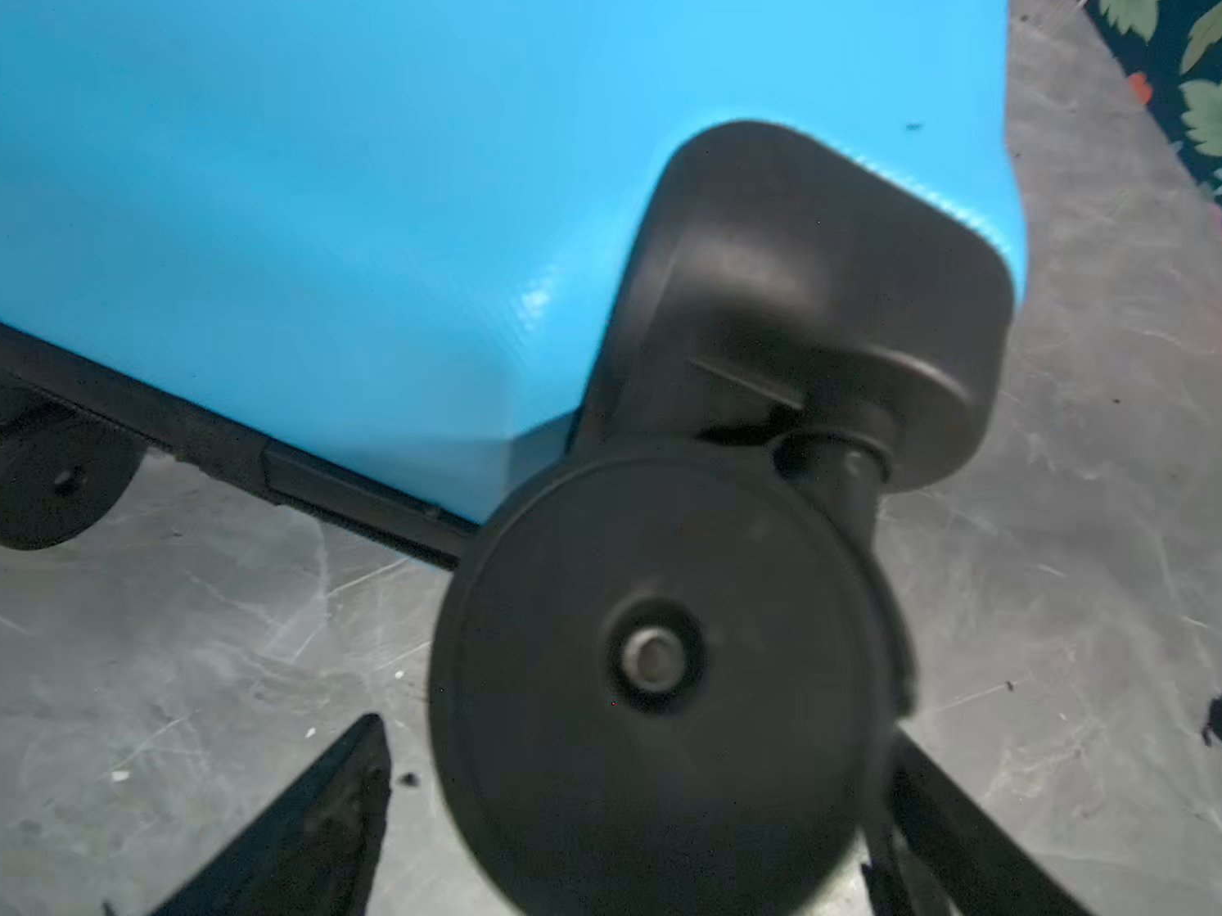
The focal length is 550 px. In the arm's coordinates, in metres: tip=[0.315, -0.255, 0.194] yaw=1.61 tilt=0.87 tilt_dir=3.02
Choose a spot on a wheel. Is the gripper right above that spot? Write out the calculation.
Wheel: pixel (54, 467)
Spot straight below the gripper: (557, 698)
Gap right in the picture ≈ -0.196 m
Gap up in the picture ≈ 0.079 m
Picture right, in the arm's axes = (cos(yaw), sin(yaw)) = (cos(1.61), sin(1.61)) = (-0.039, 0.999)
Picture up, in the arm's axes = (-sin(yaw), cos(yaw)) = (-0.999, -0.039)
Move = gap right * picture right + gap up * picture up = -0.196 * (-0.039, 0.999) + 0.079 * (-0.999, -0.039) = (-0.071, -0.199) m
Goal = tip + move = (0.315, -0.255) + (-0.071, -0.199) = (0.244, -0.454) m
Length of the move = sqrt((-0.071)^2 + (-0.199)^2) = 0.211 m
Lined up (within 0.02 m)? 0.211 >= 0.02, so no
